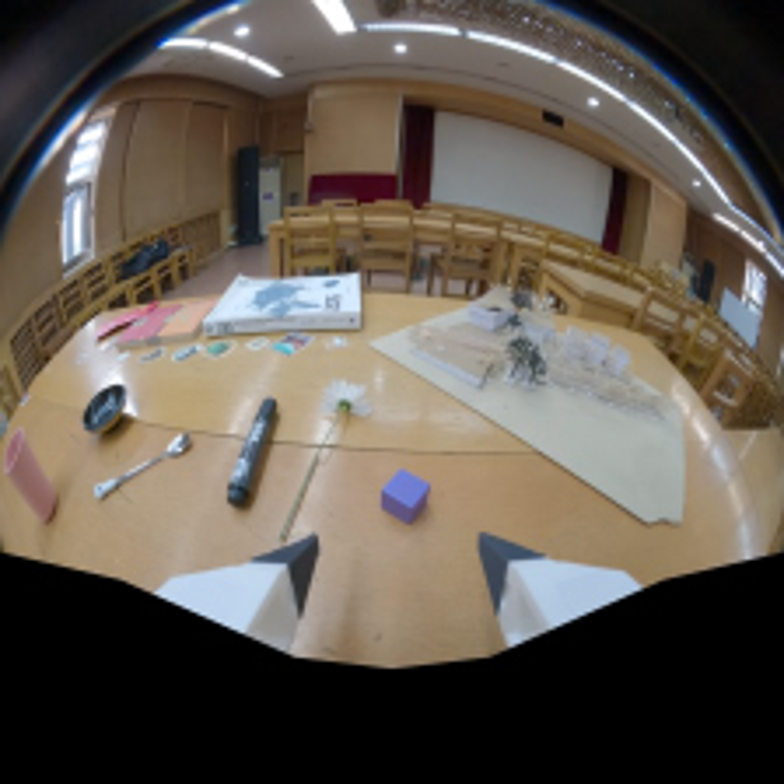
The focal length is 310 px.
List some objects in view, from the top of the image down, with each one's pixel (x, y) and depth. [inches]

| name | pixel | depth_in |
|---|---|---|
| white projector screen | [477, 162] | 188.7 |
| wooden chair | [386, 232] | 75.2 |
| wooden chair | [309, 236] | 77.3 |
| wooden chair | [470, 257] | 89.2 |
| white book | [330, 299] | 20.6 |
| small sticker | [292, 344] | 17.9 |
| small sticker | [222, 348] | 17.3 |
| white flower | [337, 397] | 12.9 |
| black marker | [239, 484] | 9.1 |
| purple cube | [404, 495] | 9.1 |

